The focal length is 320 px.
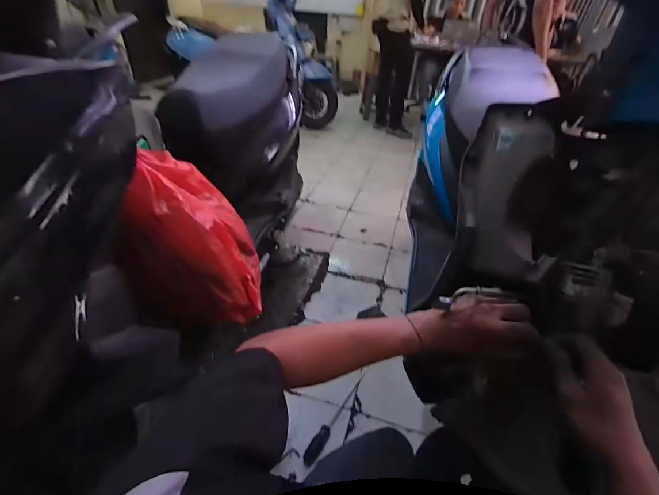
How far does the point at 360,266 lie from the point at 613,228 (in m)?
1.139

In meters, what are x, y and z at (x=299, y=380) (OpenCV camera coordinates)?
(-0.044, 0.192, 0.461)

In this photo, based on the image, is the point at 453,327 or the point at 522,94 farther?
the point at 522,94

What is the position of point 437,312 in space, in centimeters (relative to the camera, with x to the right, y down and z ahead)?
(15.1, 9.0, 44.4)

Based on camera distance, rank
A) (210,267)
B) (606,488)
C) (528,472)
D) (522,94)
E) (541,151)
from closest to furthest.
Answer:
1. (606,488)
2. (528,472)
3. (541,151)
4. (210,267)
5. (522,94)

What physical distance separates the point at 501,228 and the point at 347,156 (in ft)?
7.256

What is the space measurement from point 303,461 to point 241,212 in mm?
766

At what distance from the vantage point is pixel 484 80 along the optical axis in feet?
3.290

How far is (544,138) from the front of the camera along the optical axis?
0.520 metres

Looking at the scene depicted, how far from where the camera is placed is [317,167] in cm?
240.8

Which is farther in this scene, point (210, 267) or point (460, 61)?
point (460, 61)

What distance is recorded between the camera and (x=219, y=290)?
628 millimetres

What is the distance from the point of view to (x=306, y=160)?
249.6 centimetres

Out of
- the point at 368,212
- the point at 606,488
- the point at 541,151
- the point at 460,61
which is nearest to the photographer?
the point at 606,488

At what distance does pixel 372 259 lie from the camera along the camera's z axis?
159.3 centimetres

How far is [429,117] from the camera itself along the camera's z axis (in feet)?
4.326

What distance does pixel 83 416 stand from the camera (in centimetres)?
45.0

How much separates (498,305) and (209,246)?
0.491 m

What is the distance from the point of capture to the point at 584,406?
36.6 cm

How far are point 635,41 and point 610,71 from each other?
0.138ft

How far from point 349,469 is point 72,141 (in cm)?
83.4

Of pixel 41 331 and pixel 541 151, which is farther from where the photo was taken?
pixel 541 151

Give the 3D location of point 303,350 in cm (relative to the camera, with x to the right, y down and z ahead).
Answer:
(-3.7, 14.9, 46.0)
